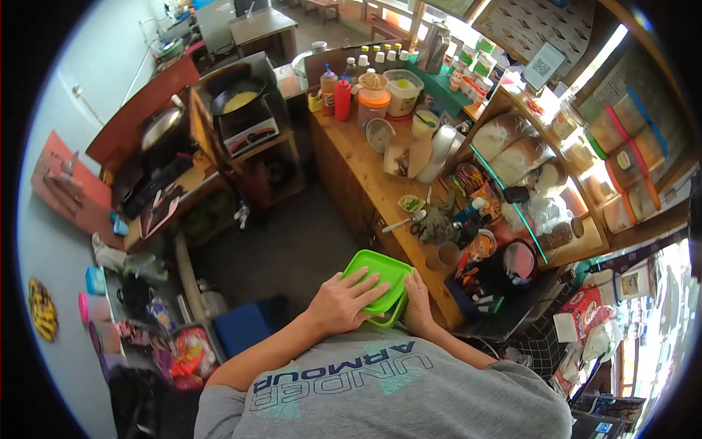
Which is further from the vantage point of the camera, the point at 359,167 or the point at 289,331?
the point at 359,167

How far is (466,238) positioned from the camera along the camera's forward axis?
68.4 cm

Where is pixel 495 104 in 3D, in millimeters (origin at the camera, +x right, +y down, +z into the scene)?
(358, -329, 463)

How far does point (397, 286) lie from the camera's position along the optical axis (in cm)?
37.9

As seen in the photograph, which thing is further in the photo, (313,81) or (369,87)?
(313,81)

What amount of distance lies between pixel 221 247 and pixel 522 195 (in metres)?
1.727

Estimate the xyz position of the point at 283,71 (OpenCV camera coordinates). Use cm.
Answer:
(-52.6, -102.9, 116.5)

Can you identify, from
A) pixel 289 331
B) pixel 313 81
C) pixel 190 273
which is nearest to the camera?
pixel 289 331

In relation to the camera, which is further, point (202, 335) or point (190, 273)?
point (190, 273)

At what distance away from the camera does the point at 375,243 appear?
100.2 cm

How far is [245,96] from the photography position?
2.970 ft

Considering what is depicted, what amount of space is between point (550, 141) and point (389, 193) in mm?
589

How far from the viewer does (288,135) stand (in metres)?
1.064

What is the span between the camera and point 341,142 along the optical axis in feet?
2.898

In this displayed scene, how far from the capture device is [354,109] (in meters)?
0.932

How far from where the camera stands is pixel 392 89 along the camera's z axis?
0.811 meters

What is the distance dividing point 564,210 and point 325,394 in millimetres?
809

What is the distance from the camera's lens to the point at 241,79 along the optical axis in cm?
87.1

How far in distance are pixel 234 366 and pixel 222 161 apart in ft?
3.245

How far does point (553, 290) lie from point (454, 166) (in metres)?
0.572

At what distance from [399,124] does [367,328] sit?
885mm

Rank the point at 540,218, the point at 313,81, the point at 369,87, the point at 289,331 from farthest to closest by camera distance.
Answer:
the point at 313,81
the point at 369,87
the point at 540,218
the point at 289,331

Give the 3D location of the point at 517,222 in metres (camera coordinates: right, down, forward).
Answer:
(0.493, -0.013, 0.598)
